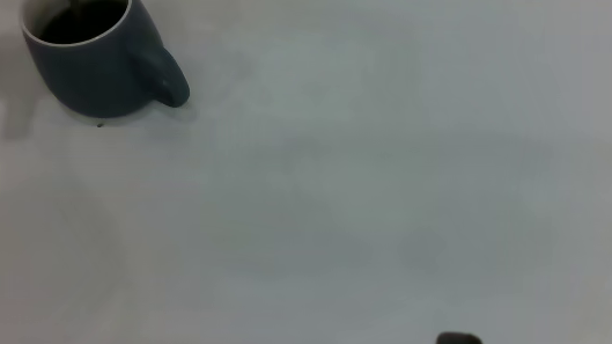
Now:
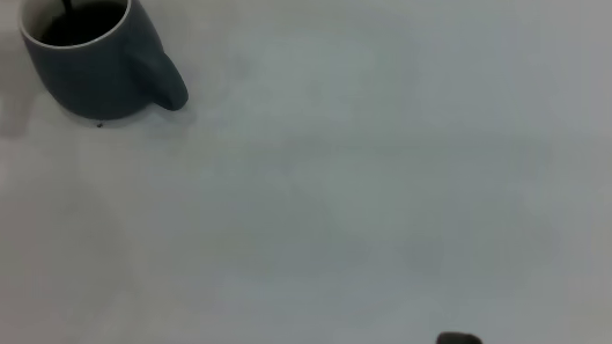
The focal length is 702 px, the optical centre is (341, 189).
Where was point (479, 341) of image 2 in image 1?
[479, 340]
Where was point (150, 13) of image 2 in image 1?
[151, 10]
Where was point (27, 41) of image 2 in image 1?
[28, 39]
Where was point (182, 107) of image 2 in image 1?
[183, 103]
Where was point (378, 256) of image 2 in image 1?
[379, 255]
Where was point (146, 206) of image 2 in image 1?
[146, 205]
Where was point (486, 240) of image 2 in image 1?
[487, 240]
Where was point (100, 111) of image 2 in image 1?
[101, 110]
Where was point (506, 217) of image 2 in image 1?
[507, 216]
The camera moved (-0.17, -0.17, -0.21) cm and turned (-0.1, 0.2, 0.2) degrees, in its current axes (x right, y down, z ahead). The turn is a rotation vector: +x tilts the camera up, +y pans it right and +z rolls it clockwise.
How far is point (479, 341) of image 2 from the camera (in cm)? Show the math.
In image 1: (479, 340)
Lens distortion: small
Without the rotation = (479, 340) rotated by (0.1, -0.2, -0.2) degrees = (477, 338)
Parallax in y = 338 - 341 = -3 px, too small to triangulate
Estimated depth ≈ 47.9 cm
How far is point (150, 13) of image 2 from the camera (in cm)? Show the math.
In image 1: (151, 10)
Lens distortion: small
Without the rotation = (151, 10) rotated by (0.1, -0.2, -0.2) degrees = (148, 9)
Parallax in y = 9 - 13 = -4 px, too small to triangulate
Estimated depth ≈ 62.3 cm
